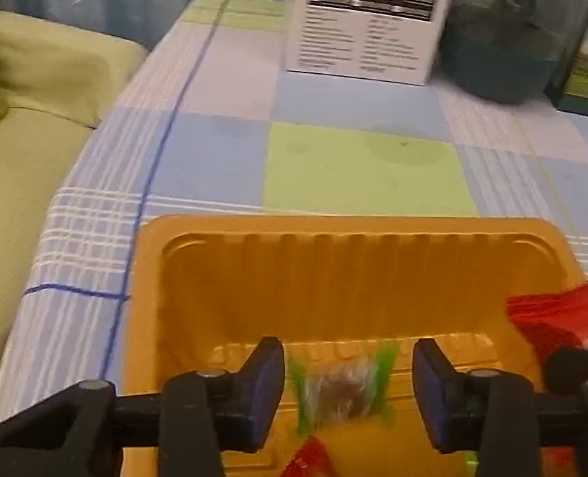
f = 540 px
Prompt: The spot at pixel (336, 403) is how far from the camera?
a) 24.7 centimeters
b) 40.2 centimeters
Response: a

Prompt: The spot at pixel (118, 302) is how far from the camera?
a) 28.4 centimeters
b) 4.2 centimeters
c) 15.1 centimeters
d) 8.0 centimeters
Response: a

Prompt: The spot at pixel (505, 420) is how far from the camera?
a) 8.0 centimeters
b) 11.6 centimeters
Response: a

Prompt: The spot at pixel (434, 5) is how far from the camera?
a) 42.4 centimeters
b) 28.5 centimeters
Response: a

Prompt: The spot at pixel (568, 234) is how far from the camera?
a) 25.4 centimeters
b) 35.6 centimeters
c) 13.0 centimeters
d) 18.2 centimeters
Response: b

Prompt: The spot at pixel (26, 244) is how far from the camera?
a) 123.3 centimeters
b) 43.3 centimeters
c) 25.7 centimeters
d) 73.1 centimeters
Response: d

